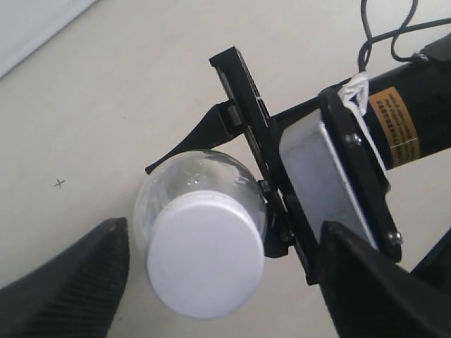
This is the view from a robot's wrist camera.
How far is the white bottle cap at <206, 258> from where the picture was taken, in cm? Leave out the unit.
10.5
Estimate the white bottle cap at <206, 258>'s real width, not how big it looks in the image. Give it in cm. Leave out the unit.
3.5
